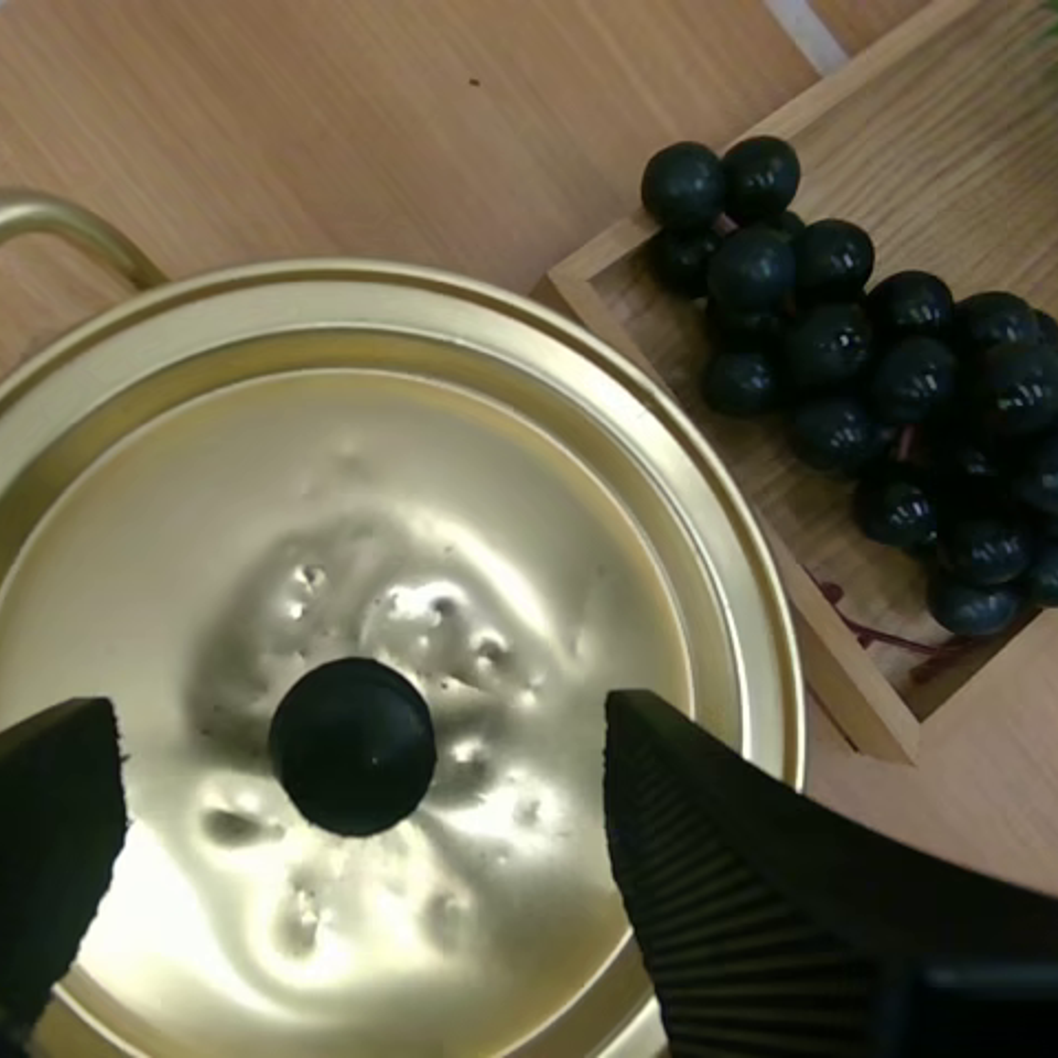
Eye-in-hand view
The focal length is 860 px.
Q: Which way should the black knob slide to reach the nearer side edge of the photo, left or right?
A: Left
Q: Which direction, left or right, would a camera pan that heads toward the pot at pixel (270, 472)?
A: Left
